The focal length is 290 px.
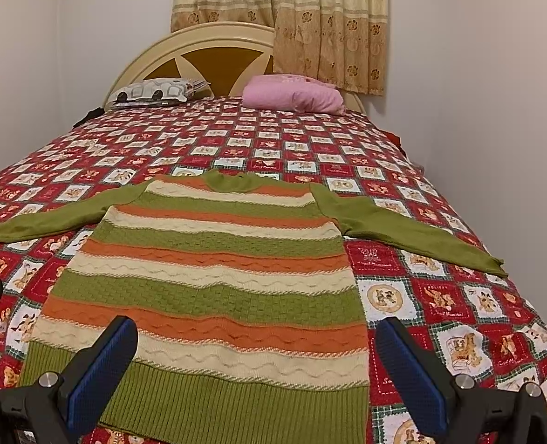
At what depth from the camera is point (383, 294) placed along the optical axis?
1.170ft

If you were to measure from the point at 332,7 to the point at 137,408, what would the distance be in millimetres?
2112

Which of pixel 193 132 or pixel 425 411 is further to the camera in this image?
pixel 193 132

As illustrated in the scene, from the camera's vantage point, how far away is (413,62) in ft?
5.425

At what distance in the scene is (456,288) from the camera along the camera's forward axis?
37.6 centimetres

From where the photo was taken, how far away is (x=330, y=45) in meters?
1.625

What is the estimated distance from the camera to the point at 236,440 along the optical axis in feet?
0.653

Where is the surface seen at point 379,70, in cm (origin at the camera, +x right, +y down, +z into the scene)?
(75.7, -106.1, 170.8)

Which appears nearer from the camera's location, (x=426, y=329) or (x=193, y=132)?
(x=426, y=329)

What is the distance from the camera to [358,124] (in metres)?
1.329

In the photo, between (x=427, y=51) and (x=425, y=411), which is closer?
(x=425, y=411)

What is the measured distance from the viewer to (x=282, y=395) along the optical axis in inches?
9.48

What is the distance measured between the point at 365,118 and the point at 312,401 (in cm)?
166.3

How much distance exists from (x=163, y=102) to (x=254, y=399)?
5.510 feet

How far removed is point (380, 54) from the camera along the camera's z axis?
164.7cm

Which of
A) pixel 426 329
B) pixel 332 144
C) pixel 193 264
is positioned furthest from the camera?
pixel 332 144

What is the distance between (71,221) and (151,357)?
36.0cm

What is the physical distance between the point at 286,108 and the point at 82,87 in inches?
69.47

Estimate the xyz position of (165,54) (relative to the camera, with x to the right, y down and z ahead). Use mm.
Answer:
(-745, -1208, 1685)

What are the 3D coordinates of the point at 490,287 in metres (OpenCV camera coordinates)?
(0.388, 0.108, 0.391)

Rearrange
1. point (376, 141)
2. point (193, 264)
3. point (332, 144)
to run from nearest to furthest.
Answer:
point (193, 264)
point (332, 144)
point (376, 141)

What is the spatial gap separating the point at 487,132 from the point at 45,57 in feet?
10.368

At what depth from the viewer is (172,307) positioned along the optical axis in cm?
31.6
